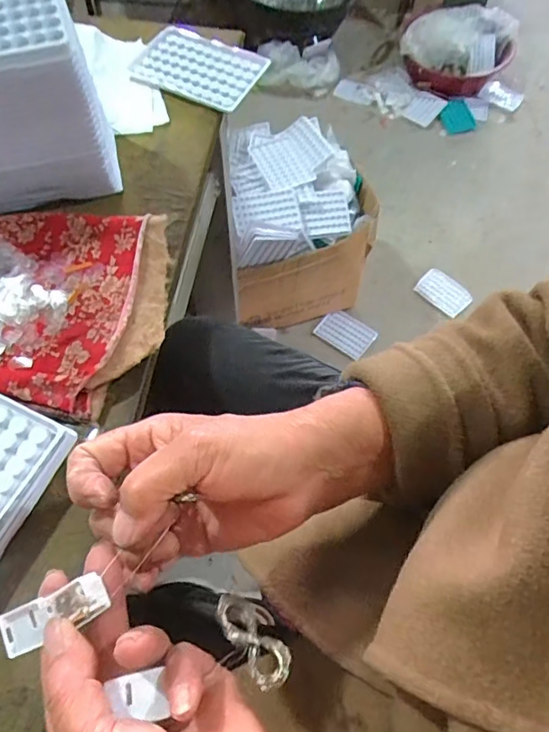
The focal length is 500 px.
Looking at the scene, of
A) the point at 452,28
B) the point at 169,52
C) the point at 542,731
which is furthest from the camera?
the point at 452,28

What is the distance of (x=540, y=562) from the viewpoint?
6.97 inches

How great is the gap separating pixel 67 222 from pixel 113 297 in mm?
80

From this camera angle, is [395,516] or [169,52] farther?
[169,52]

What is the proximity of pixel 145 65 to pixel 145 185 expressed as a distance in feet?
0.525

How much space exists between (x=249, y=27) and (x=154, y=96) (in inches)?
52.97

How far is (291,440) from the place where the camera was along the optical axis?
0.244 metres

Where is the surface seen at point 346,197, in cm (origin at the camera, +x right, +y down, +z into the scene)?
(14.1, -33.1, 97.8)

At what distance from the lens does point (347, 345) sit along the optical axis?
1.160 meters

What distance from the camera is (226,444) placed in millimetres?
228

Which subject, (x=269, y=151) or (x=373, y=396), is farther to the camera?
(x=269, y=151)

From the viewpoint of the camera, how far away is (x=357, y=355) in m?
1.148

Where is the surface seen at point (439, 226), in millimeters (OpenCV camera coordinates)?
(450, -381, 1355)

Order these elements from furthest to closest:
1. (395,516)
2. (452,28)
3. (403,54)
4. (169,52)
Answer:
(403,54)
(452,28)
(169,52)
(395,516)

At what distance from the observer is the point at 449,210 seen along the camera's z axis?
137.2 centimetres

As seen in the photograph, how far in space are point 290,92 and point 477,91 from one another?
59.2cm

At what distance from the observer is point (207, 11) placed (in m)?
1.560

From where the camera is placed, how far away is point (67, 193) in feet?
1.430

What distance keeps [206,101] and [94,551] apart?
0.442m

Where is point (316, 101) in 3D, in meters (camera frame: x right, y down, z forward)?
(0.132, -0.827, 1.550)

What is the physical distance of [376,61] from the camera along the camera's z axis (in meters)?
1.539

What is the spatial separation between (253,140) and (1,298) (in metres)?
0.749

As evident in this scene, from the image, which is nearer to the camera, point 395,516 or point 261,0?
point 395,516
